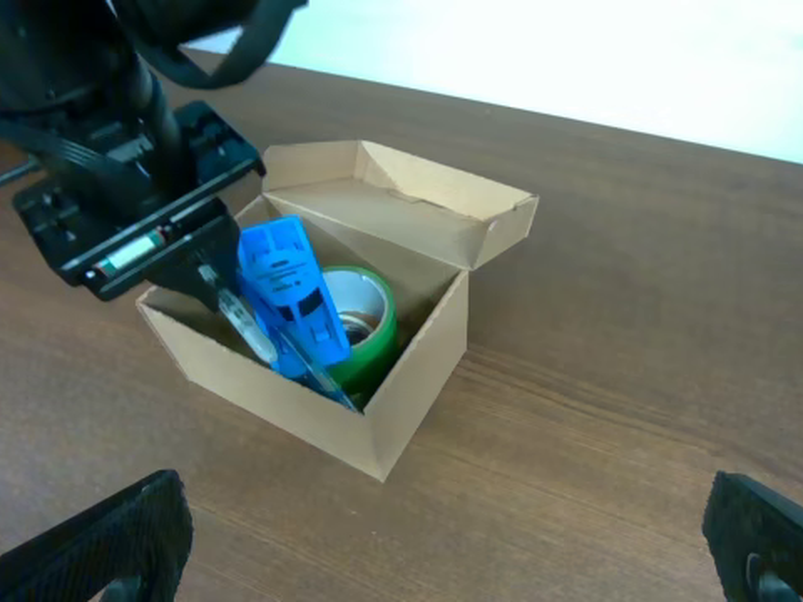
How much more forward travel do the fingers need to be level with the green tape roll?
32.2 centimetres
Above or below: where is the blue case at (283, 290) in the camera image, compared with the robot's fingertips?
above
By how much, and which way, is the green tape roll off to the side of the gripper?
left 7.3 centimetres
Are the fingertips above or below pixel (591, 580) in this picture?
above
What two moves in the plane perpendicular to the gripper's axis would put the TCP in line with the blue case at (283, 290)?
left 11.9 centimetres, down 8.0 centimetres
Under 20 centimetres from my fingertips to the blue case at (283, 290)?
no
